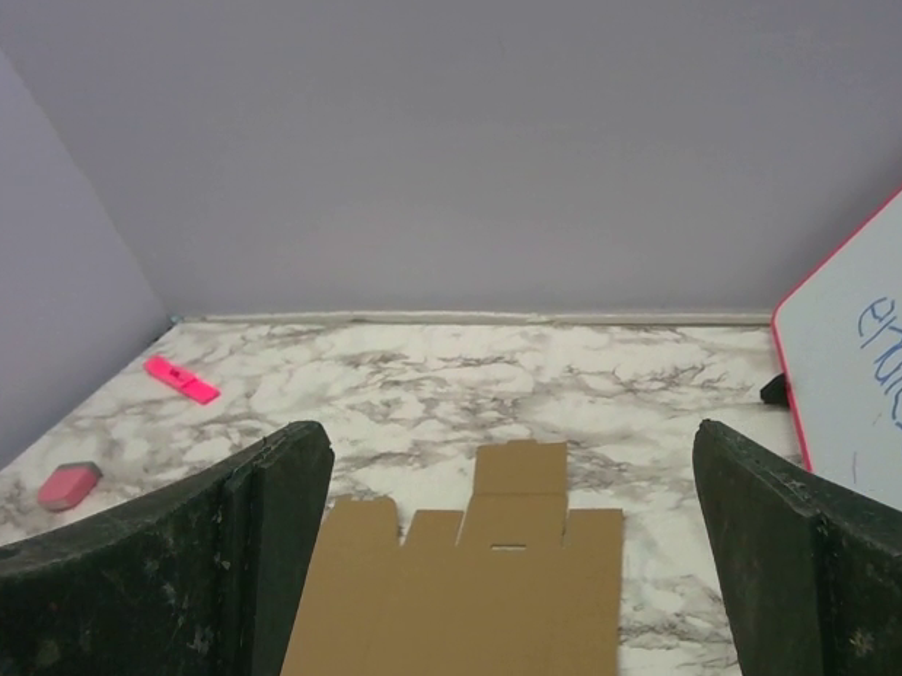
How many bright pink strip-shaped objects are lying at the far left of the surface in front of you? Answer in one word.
One
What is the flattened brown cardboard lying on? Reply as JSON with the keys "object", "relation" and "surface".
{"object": "flattened brown cardboard", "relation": "on", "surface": "white and grey marble-patterned surface"}
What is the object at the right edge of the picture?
A white board with a red edge and blue handwriting
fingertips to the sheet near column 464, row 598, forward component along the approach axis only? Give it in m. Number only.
0.090
